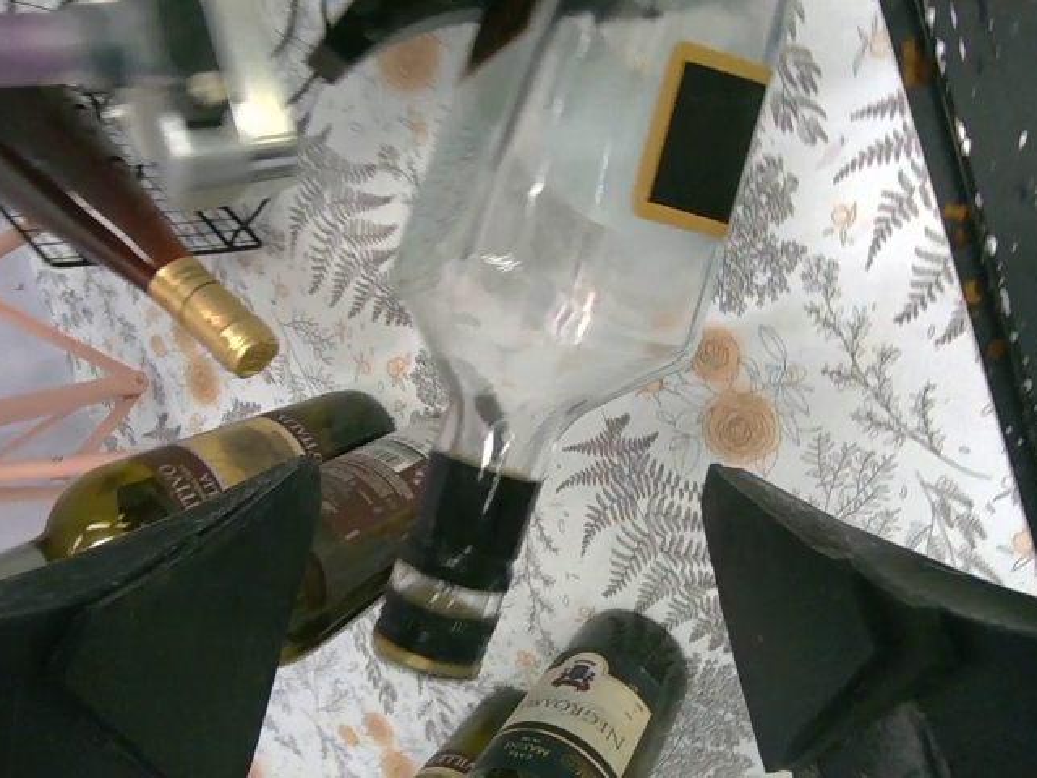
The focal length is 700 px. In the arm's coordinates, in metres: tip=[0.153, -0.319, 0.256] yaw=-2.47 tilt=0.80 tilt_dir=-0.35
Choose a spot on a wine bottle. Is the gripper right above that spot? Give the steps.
Wine bottle: pixel (467, 746)
Where the gripper would land: (543, 463)
Offset right in the picture ≈ -0.137 m
Offset up in the picture ≈ -0.255 m
Picture right, in the arm's axes = (cos(yaw), sin(yaw)) = (cos(-2.47), sin(-2.47)) = (-0.783, -0.622)
Picture up, in the arm's axes = (-sin(yaw), cos(yaw)) = (0.622, -0.783)
Move = offset right * picture right + offset up * picture up = -0.137 * (-0.783, -0.622) + (-0.255) * (0.622, -0.783) = (-0.051, 0.285) m
New position = tip + move = (0.153, -0.319) + (-0.051, 0.285) = (0.102, -0.034) m
Length of the move = sqrt((-0.051)^2 + 0.285^2) = 0.290 m
Lined up (within 0.02 m)? 0.290 >= 0.02, so no
